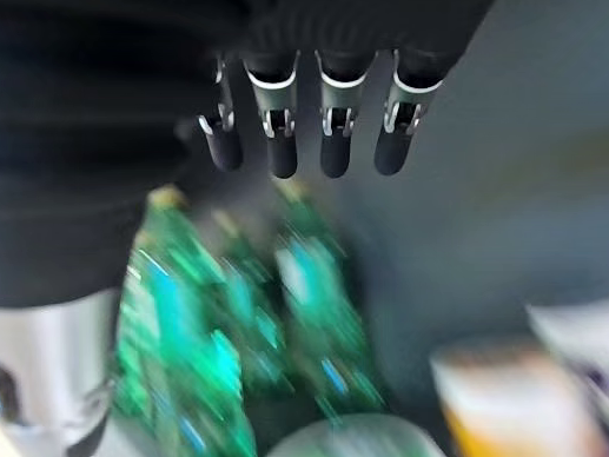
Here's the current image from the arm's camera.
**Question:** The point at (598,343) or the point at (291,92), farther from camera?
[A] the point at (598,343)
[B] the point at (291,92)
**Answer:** A

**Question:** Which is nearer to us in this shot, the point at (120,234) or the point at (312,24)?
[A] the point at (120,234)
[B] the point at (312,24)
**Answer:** B

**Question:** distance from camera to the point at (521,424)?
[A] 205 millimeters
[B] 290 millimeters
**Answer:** A

